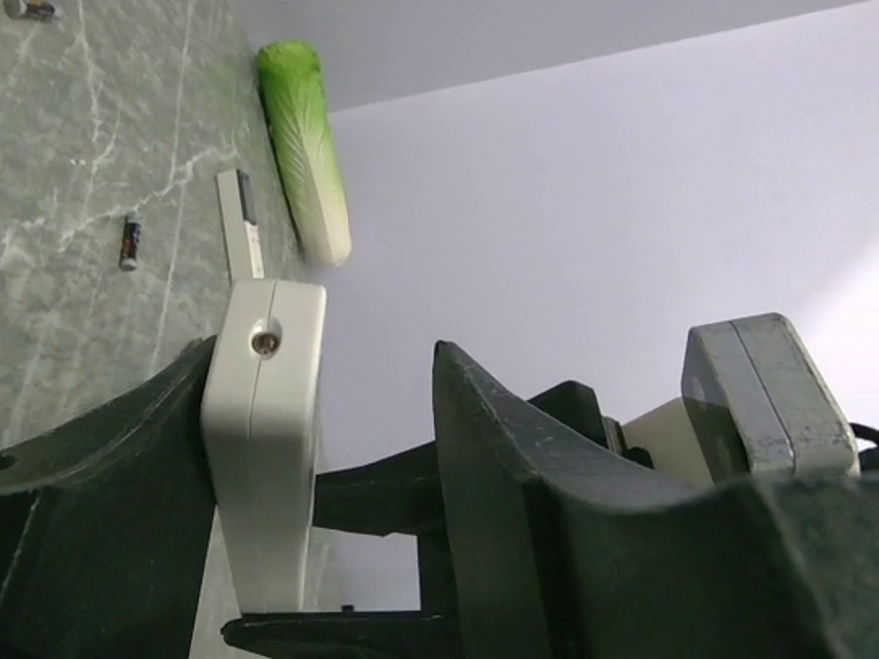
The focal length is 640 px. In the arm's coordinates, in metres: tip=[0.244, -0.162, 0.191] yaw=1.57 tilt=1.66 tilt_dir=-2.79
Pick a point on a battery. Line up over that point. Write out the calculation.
Battery: pixel (39, 10)
Spot straight below the gripper: left of the picture
Offset right in the picture ≈ -0.082 m, ignoring height (the point only appears right of the landing spot because of the viewpoint)
Offset up in the picture ≈ 0.260 m
Picture right, in the arm's axes = (cos(yaw), sin(yaw)) = (cos(1.57), sin(1.57)) = (0.001, 1.000)
Picture up, in the arm's axes = (-sin(yaw), cos(yaw)) = (-1.000, 0.001)
Move = offset right * picture right + offset up * picture up = -0.082 * (0.001, 1.000) + 0.260 * (-1.000, 0.001) = (-0.260, -0.082) m
Goal = tip + move = (0.244, -0.162) + (-0.260, -0.082) = (-0.016, -0.244) m
Distance to move = sqrt((-0.260)^2 + (-0.082)^2) = 0.273 m
Lined up before moving (within 0.02 m)? 0.273 >= 0.02, so no
